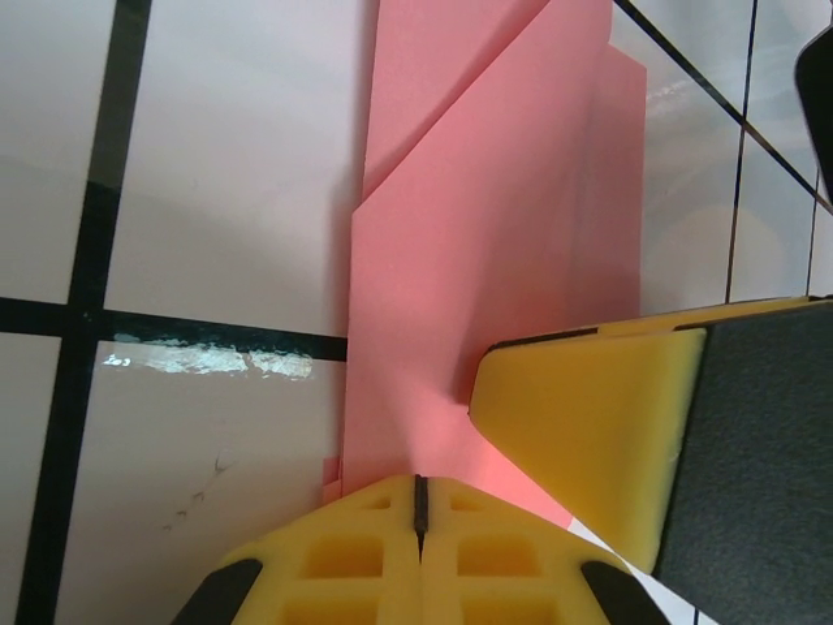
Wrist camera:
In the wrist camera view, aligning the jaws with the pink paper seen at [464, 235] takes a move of 1 cm right and 4 cm up.
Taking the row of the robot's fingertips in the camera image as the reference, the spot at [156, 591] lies below it.
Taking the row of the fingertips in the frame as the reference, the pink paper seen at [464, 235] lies above it.
